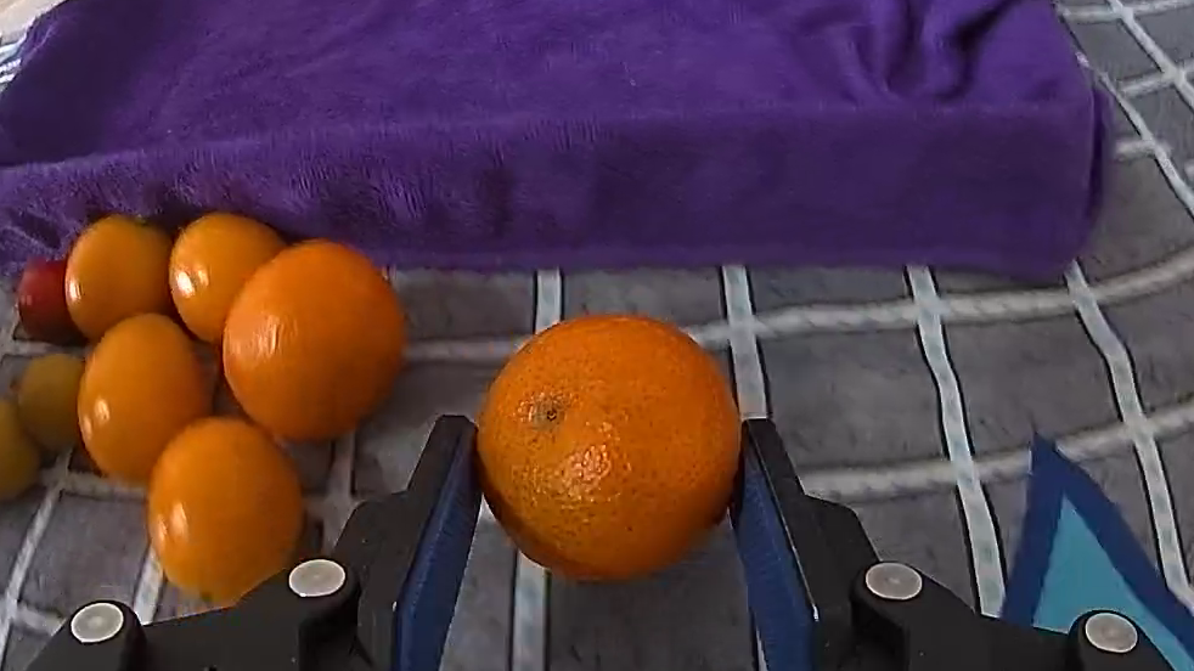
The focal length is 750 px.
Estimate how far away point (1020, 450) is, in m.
0.130
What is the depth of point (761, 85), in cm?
19.7
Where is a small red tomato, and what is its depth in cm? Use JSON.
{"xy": [40, 289], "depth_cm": 16.2}
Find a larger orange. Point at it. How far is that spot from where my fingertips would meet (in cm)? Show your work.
Where the fingertips would meet: pixel (612, 455), depth ~ 12.9 cm
Larger orange: pixel (607, 427), depth ~ 9.4 cm
Ahead = object depth - fingertip depth = 9.4 - 12.9 = -3.5 cm
Right of the fingertips ~ -0.1 cm
Down from the fingertips ~ -1.4 cm
Total distance = sqrt(ahead**2 + right**2 + down**2) = sqrt((-3.5)**2 + (-0.1)**2 + (-1.4)**2) = 3.8 cm
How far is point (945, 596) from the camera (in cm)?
6.9
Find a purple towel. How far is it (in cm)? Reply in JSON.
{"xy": [614, 37], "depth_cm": 21.9}
